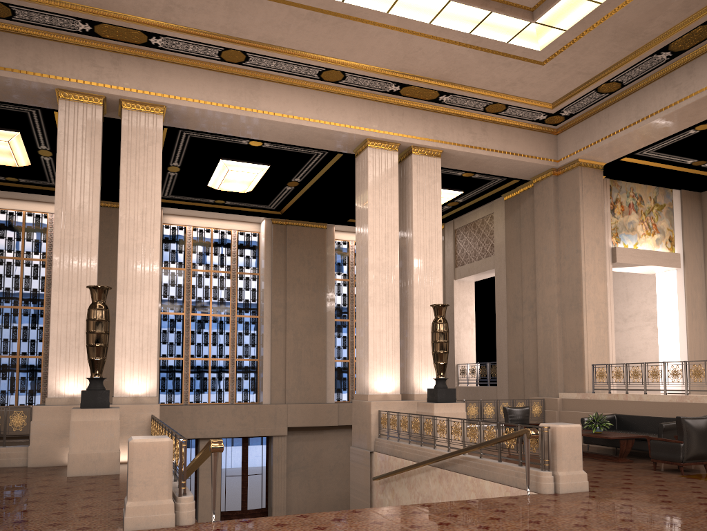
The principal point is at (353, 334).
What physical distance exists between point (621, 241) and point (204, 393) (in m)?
12.2

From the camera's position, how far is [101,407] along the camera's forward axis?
354 inches

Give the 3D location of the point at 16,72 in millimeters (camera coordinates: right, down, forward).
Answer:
(-5587, -4342, 10076)

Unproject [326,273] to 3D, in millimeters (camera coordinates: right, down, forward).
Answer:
(-862, -1956, 19226)

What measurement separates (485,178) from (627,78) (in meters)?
4.25

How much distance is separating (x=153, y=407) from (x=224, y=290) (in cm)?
865

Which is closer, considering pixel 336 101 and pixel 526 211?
pixel 336 101

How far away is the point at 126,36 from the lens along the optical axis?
34.1 ft

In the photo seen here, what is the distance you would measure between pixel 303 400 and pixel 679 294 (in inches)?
425

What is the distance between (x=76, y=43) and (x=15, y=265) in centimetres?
817

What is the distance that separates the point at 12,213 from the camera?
54.5 feet

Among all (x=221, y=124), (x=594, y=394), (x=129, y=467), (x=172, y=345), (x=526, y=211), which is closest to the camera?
(x=129, y=467)

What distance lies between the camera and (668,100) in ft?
37.5

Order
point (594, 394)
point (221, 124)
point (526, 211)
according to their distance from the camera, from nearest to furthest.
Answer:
point (221, 124)
point (594, 394)
point (526, 211)

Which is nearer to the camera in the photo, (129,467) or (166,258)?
(129,467)

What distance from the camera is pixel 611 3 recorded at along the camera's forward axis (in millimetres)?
9658

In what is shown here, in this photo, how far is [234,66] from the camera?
11405mm

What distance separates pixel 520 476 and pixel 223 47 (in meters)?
8.71

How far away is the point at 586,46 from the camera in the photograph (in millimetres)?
10894

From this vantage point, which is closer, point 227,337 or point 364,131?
point 364,131

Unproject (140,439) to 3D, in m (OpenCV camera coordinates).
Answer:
(-1.96, 0.96, 5.61)

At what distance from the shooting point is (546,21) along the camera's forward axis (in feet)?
33.3

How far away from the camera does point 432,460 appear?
921 cm
